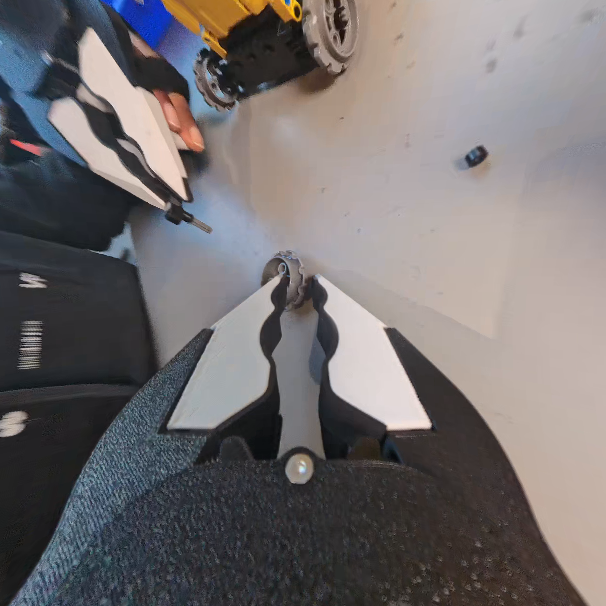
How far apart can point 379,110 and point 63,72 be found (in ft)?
0.654

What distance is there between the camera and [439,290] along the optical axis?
0.386 ft

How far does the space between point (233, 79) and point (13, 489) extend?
0.366m

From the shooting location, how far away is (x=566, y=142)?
9.3 centimetres

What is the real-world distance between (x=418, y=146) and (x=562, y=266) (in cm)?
8.0

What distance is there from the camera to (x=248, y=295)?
203mm

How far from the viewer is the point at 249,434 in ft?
0.230

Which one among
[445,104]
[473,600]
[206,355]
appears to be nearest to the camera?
[473,600]

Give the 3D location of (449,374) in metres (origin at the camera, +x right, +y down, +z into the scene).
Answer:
(0.065, 0.032, 0.114)

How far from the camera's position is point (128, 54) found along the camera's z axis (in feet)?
0.485

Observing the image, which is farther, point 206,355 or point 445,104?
point 445,104

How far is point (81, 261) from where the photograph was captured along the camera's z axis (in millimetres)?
331

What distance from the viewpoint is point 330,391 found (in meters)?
0.072

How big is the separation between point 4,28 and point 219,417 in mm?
270

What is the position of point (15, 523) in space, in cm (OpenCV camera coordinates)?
(-22.6, 17.3, 20.1)

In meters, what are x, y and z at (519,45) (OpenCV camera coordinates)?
(0.086, -0.102, 0.102)

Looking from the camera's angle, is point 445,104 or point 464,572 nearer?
point 464,572

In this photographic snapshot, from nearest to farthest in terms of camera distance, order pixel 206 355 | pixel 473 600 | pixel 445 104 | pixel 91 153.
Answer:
pixel 473 600, pixel 206 355, pixel 445 104, pixel 91 153

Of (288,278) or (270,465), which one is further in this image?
(288,278)

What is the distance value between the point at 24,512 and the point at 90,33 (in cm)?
34.4

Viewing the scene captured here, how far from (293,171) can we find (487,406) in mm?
173

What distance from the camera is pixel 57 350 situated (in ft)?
0.845

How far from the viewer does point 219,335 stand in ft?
0.301
